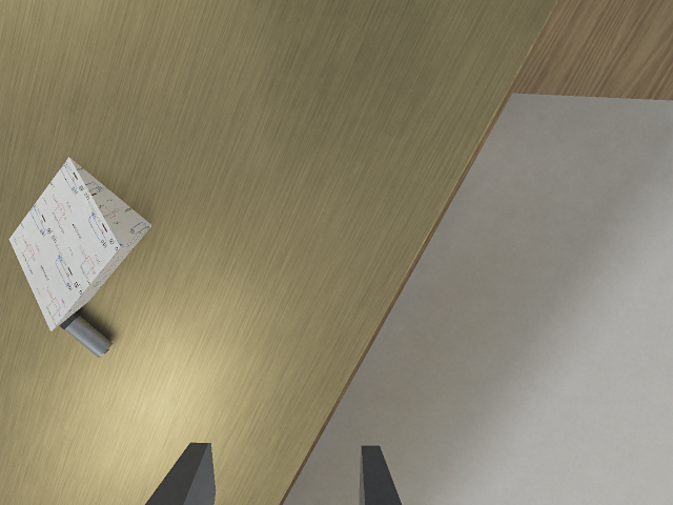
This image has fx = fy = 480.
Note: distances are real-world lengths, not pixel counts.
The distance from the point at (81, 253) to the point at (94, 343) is 11 cm.
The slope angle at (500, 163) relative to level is 90 deg.
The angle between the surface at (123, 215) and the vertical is 0 deg.
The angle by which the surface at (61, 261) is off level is 35 deg.
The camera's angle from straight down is 19 deg.
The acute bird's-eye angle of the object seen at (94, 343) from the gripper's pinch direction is 45 deg.
